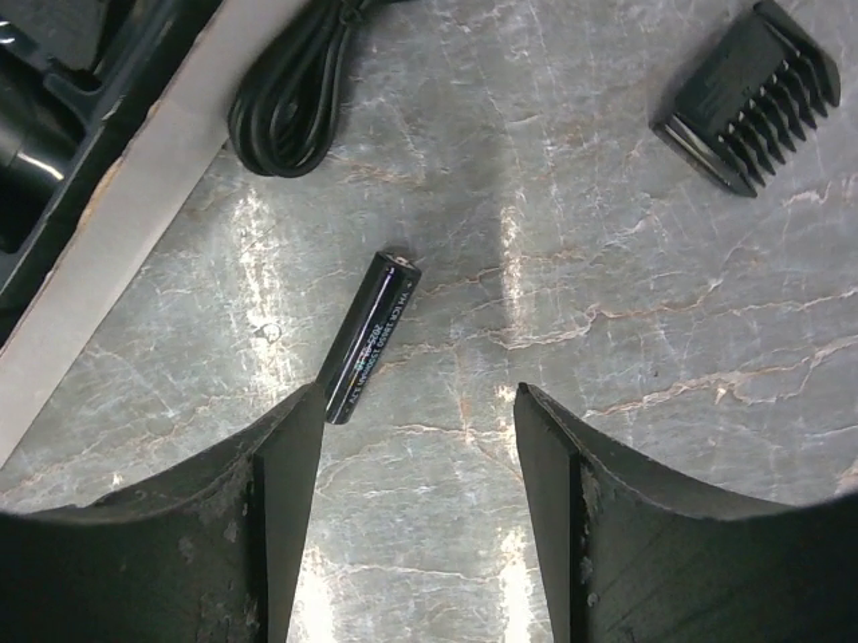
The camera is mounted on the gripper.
Prompt: How far does the TCP still need to travel forward to reach the level of the black cylindrical battery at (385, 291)? Give it in centimeters. Roughly is fine. Number only.
Response: 5

Prompt: Please say if the black cylindrical battery is on the left or right of the tool.
Response: left

